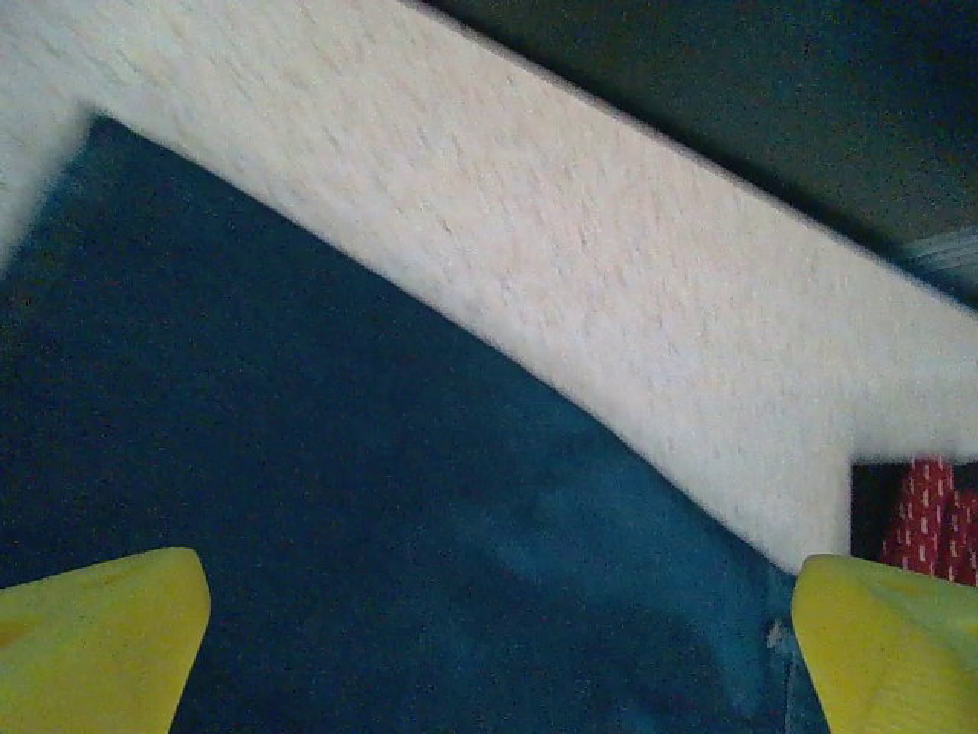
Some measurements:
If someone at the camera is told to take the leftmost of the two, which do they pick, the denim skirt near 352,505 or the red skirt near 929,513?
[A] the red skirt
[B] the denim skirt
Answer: B
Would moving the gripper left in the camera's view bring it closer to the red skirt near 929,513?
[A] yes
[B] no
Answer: B
